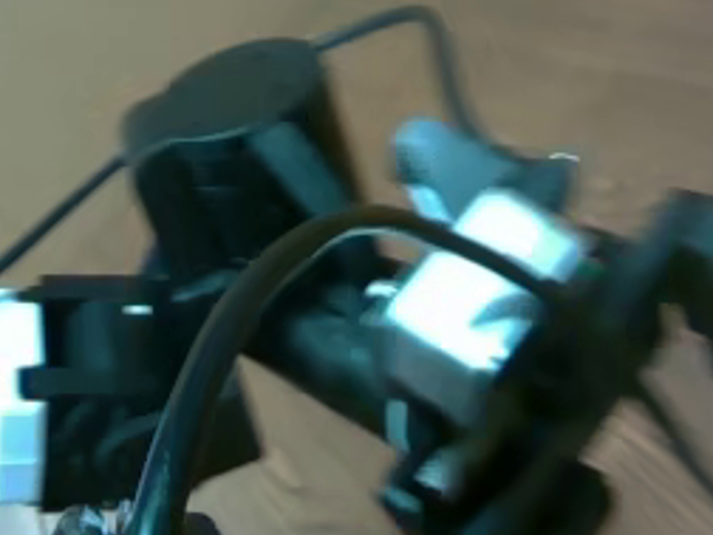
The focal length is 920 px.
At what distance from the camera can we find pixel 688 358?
540mm

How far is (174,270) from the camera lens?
11.39 inches

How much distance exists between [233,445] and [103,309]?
0.219 ft

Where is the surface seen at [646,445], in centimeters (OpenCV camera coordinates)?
(14.5, 9.1, 52.2)

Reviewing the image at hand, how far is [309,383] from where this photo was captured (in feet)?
1.023

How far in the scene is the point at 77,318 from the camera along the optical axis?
317 mm

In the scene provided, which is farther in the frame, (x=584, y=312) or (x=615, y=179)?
(x=615, y=179)

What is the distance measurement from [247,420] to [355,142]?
54.7cm

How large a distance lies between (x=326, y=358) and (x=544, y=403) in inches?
2.73

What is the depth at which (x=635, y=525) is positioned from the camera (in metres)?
0.501

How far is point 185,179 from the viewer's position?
0.887ft

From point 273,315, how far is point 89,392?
0.066 meters

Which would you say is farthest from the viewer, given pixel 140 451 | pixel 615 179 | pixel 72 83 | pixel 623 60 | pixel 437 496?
pixel 72 83

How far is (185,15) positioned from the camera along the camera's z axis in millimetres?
940

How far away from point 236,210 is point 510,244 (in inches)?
3.77

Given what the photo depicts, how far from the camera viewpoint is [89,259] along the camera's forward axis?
37.31 inches

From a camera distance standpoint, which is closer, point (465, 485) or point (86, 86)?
point (465, 485)

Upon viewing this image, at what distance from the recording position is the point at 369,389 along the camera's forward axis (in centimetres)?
29.1

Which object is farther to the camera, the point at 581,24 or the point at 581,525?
the point at 581,24

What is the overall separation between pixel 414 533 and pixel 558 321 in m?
0.067

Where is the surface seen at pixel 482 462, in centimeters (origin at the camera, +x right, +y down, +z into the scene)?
(3.2, 5.2, 26.0)

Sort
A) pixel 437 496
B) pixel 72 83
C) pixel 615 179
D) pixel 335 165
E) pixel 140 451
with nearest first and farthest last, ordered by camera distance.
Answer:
pixel 437 496, pixel 335 165, pixel 140 451, pixel 615 179, pixel 72 83

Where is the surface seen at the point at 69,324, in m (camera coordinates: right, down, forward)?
(-0.103, 0.021, 0.318)
